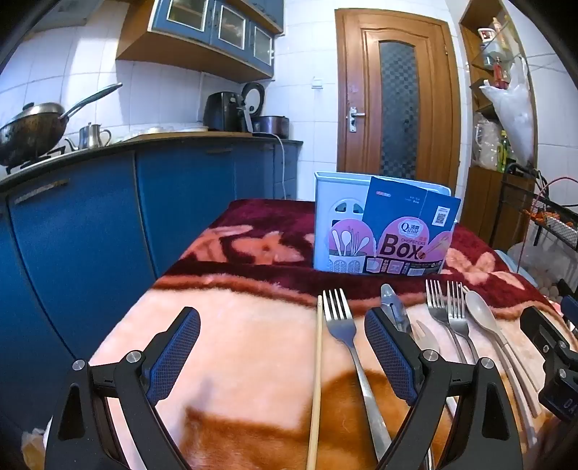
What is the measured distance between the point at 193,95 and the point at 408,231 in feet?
4.758

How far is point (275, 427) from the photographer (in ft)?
0.328

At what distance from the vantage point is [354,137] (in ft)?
4.291

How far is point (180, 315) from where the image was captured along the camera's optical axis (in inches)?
3.70

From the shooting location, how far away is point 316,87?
4.151 ft

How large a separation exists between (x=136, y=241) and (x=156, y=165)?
22.7 centimetres

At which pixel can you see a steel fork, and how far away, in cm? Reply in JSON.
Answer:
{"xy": [347, 340], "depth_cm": 16.2}

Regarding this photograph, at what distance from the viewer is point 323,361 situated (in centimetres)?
14.6

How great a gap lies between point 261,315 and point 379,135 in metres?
1.460

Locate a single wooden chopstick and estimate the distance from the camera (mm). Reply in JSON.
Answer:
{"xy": [317, 380], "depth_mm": 131}

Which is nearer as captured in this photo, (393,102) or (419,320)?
(419,320)

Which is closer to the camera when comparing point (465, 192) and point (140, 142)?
point (140, 142)

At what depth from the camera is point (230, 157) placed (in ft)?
2.797

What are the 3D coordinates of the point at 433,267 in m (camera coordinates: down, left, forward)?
(0.027, -0.197, 0.246)

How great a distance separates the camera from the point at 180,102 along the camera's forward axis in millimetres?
1011

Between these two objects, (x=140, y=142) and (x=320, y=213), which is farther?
(x=140, y=142)

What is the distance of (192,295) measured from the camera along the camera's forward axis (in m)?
0.213

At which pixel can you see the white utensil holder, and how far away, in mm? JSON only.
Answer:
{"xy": [324, 216], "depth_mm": 241}

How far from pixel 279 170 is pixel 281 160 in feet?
0.222

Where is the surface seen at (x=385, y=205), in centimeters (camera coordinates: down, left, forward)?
(-4.3, -10.4, 20.9)
